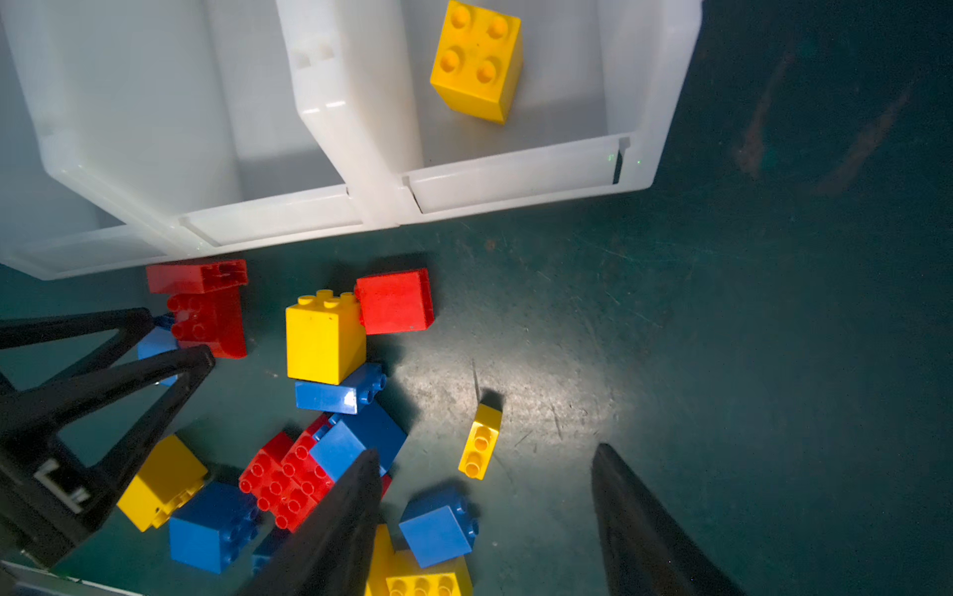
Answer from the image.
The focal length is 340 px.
Query: Taking min over x of the image's centre point and the yellow brick at column 325, row 330, which would be picked, the centre or the object?
Result: the object
Query: Ranking the objects by how close they appear to the image's bottom edge, closest first, does the blue brick at column 213, row 528 rank above the blue cube at column 345, row 398?
Result: yes
